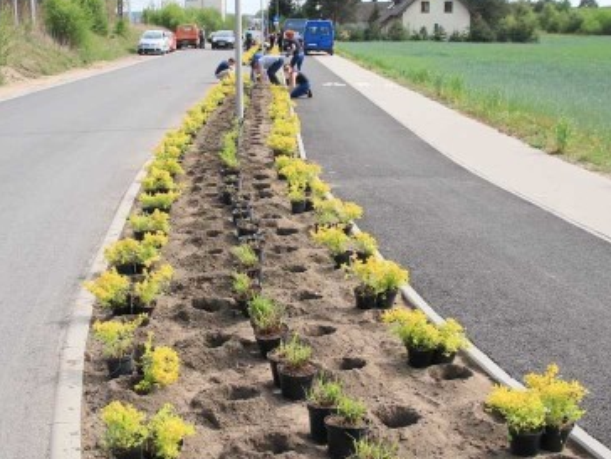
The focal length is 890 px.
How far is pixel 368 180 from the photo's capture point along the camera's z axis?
43.3ft

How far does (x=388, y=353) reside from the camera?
6106mm

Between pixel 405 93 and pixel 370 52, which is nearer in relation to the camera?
pixel 405 93

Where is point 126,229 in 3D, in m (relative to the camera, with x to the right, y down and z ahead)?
(-1.96, 0.00, 9.65)

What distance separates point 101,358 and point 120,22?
192 feet

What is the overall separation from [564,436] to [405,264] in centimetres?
403

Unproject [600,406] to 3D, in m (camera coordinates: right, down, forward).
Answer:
(1.80, 1.08, 5.50)

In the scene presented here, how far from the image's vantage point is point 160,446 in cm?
437

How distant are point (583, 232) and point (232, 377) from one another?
19.1 ft

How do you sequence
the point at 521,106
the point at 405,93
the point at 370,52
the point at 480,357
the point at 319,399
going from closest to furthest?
the point at 319,399 → the point at 480,357 → the point at 521,106 → the point at 405,93 → the point at 370,52

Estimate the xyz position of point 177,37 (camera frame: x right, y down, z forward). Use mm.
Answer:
(-9996, -14864, 69143)

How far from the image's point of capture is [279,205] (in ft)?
33.9

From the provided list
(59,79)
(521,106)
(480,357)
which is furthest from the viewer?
(59,79)

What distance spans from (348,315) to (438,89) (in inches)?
846

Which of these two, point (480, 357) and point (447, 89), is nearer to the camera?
point (480, 357)

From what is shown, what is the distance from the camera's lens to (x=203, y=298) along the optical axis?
6.96 meters

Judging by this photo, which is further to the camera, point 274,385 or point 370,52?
point 370,52

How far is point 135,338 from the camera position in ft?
19.9

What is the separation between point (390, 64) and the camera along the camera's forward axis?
4421 cm

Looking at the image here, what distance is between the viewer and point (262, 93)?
82.1ft

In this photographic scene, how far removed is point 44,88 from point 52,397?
2546 centimetres

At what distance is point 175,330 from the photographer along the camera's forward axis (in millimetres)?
6435

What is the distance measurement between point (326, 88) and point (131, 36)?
126 ft
